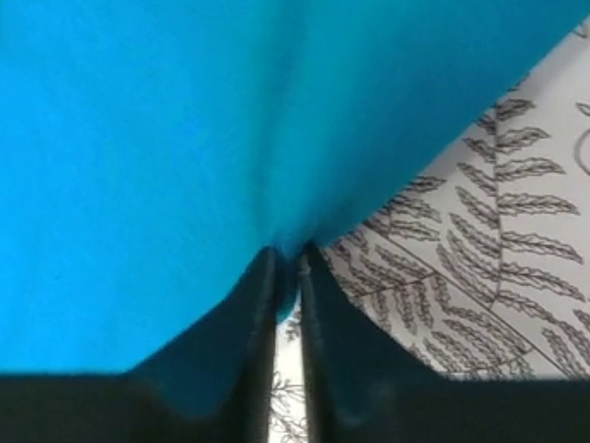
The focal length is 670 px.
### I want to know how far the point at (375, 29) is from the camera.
Approximately 0.116 metres.

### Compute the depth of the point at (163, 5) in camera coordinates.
Approximately 0.136 metres.

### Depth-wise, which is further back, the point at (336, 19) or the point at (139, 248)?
The point at (139, 248).

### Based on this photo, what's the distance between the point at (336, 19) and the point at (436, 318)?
Approximately 0.066 metres.

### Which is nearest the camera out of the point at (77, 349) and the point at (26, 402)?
The point at (26, 402).

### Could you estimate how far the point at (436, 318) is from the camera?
Approximately 0.143 metres.

